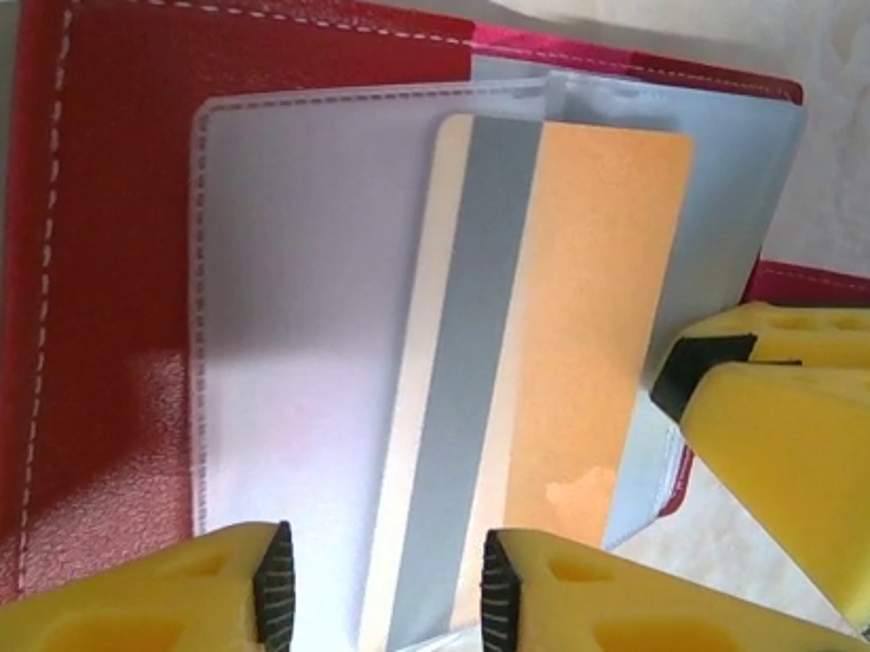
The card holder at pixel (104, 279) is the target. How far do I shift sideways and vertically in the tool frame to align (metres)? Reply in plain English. To line the gripper up with the card holder at pixel (104, 279) in its own frame, it should move 0.031 m left and 0.031 m up.
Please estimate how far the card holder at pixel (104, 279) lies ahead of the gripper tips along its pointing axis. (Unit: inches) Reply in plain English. The approach-axis offset between the TCP and the card holder at pixel (104, 279) is 0.4 in.
